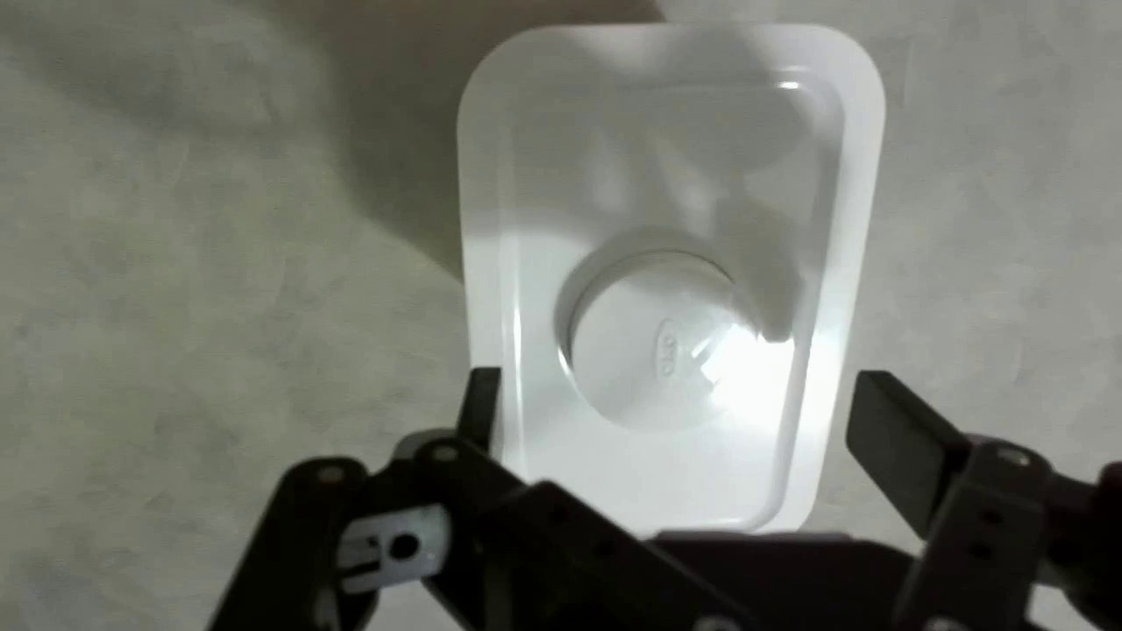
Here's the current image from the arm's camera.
The width of the round button is 1.7 in.
The round button appears at a camera distance of 6.9 in.
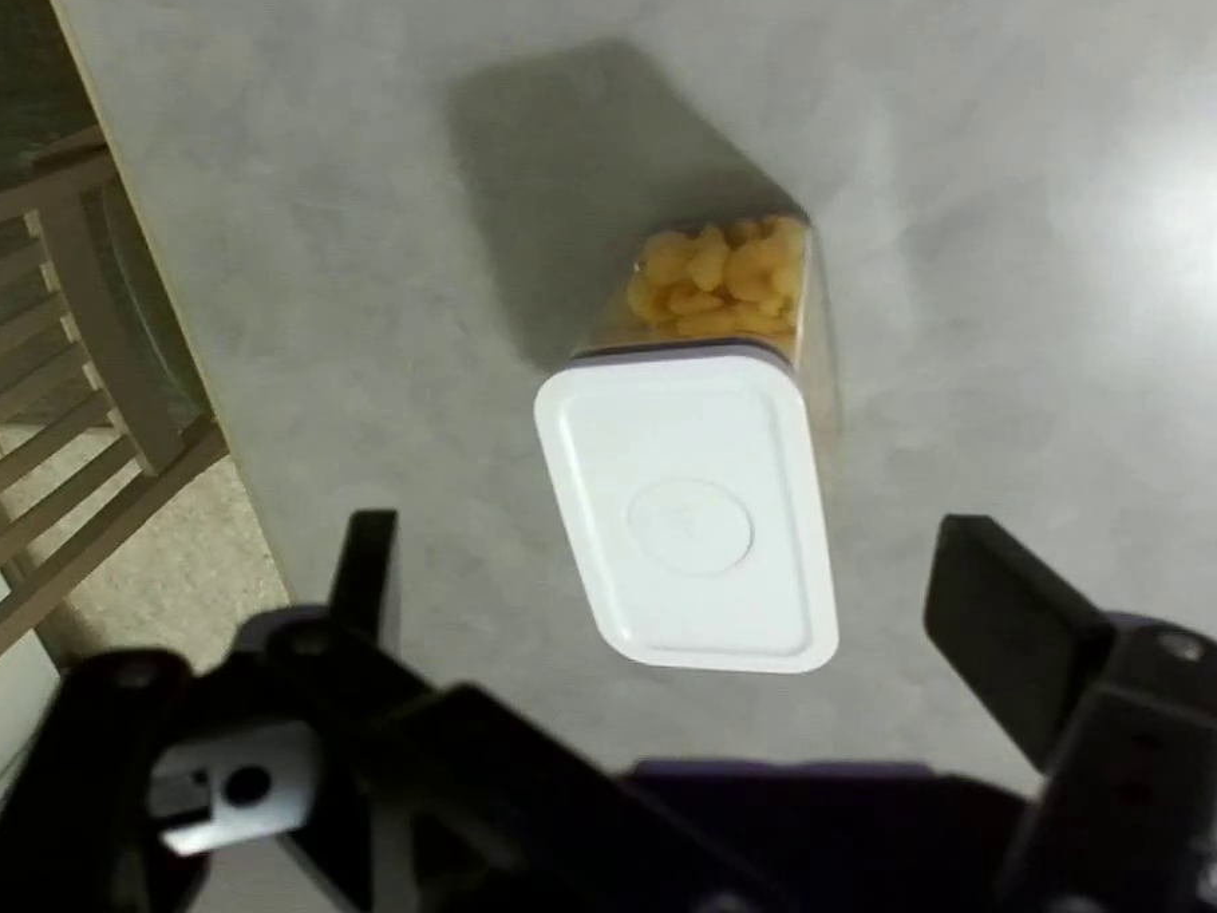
The width of the white lid is 4.2 in.
The white lid appears at a camera distance of 15.1 in.
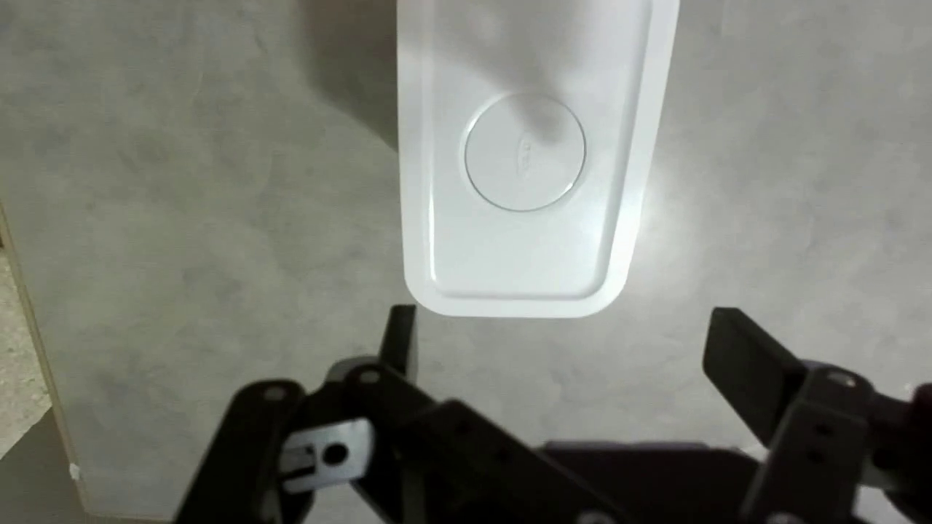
The white lid at (532, 78) appears at a camera distance of 8.3 in.
